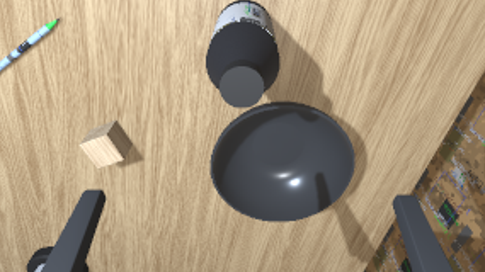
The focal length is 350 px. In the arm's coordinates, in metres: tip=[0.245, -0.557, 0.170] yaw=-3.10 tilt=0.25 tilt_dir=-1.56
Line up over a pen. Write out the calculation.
Pen: pixel (22, 48)
Spot straight below the gripper: (248, 78)
Error right in the picture ≈ -0.235 m
Error up in the picture ≈ -0.024 m, after correcting for the viewing angle (in raw pixels, the point is above the landing spot)
Picture right, in the arm's axes = (cos(yaw), sin(yaw)) = (cos(-3.10), sin(-3.10)) = (-0.999, -0.042)
Picture up, in the arm's axes = (-sin(yaw), cos(yaw)) = (0.042, -0.999)
Move = error right · picture right + error up · picture up = -0.235 · (-0.999, -0.042) + (-0.024) · (0.042, -0.999) = (0.234, 0.034) m
Target = tip + move = (0.245, -0.557) + (0.234, 0.034) = (0.479, -0.523) m
Distance to move = √(0.234² + 0.034²) = 0.236 m
Lined up before moving (within 0.02 m)? 0.236 ≥ 0.02, so no
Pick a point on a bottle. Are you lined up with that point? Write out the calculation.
Bottle: pixel (244, 51)
Spot straight below the gripper: (248, 78)
Error right in the picture ≈ -0.003 m
Error up in the picture ≈ 0.010 m
Picture right, in the arm's axes = (cos(yaw), sin(yaw)) = (cos(-3.10), sin(-3.10)) = (-0.999, -0.042)
Picture up, in the arm's axes = (-sin(yaw), cos(yaw)) = (0.042, -0.999)
Move = error right · picture right + error up · picture up = -0.003 · (-0.999, -0.042) + 0.010 · (0.042, -0.999) = (0.003, -0.010) m
Target = tip + move = (0.245, -0.557) + (0.003, -0.010) = (0.248, -0.567) m
Distance to move = √(0.003² + (-0.010)²) = 0.010 m
Lined up (within 0.02 m)? 0.010 < 0.02, so yes
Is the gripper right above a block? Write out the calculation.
Block: pixel (106, 145)
Spot straight below the gripper: (248, 78)
Error right in the picture ≈ -0.159 m
Error up in the picture ≈ -0.124 m
Picture right, in the arm's axes = (cos(yaw), sin(yaw)) = (cos(-3.10), sin(-3.10)) = (-0.999, -0.042)
Picture up, in the arm's axes = (-sin(yaw), cos(yaw)) = (0.042, -0.999)
Move = error right · picture right + error up · picture up = -0.159 · (-0.999, -0.042) + (-0.124) · (0.042, -0.999) = (0.154, 0.131) m
Target = tip + move = (0.245, -0.557) + (0.154, 0.131) = (0.399, -0.426) m
Distance to move = √(0.154² + 0.131²) = 0.202 m
Lined up (within 0.02 m)? 0.202 ≥ 0.02, so no
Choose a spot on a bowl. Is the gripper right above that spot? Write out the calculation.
Bowl: pixel (281, 162)
Spot straight below the gripper: (248, 78)
Error right in the picture ≈ 0.043 m
Error up in the picture ≈ -0.170 m
Picture right, in the arm's axes = (cos(yaw), sin(yaw)) = (cos(-3.10), sin(-3.10)) = (-0.999, -0.042)
Picture up, in the arm's axes = (-sin(yaw), cos(yaw)) = (0.042, -0.999)
Move = error right · picture right + error up · picture up = 0.043 · (-0.999, -0.042) + (-0.170) · (0.042, -0.999) = (-0.050, 0.168) m
Target = tip + move = (0.245, -0.557) + (-0.050, 0.168) = (0.195, -0.389) m
Distance to move = √((-0.050)² + 0.168²) = 0.175 m
Lined up (within 0.02 m)? 0.175 ≥ 0.02, so no
